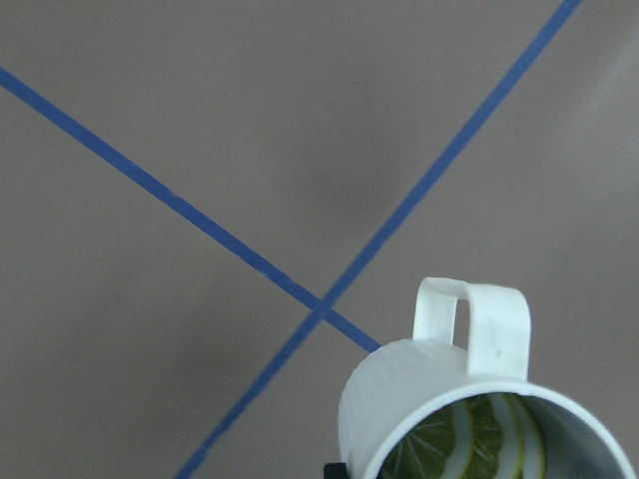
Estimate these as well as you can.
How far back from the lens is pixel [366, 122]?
Around 32.7 centimeters.
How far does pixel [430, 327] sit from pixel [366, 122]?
About 16.6 centimeters, straight-line.
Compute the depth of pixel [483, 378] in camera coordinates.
Depth: 13.2 centimeters.
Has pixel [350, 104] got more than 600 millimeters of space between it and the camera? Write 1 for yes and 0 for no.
0
